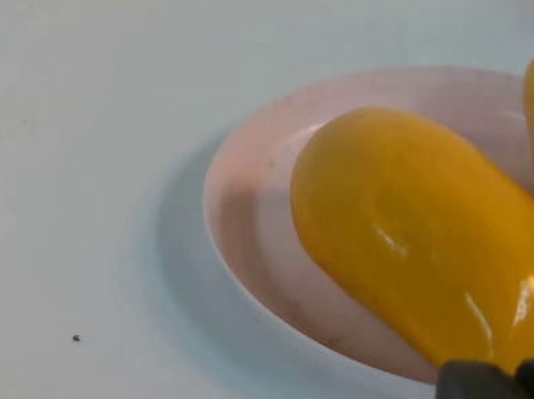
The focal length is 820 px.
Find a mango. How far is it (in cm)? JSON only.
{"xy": [424, 231], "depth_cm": 24.2}
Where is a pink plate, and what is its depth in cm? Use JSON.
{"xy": [478, 102], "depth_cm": 36.3}
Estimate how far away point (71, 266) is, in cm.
31.8
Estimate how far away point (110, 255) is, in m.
0.321
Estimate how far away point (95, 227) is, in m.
0.334
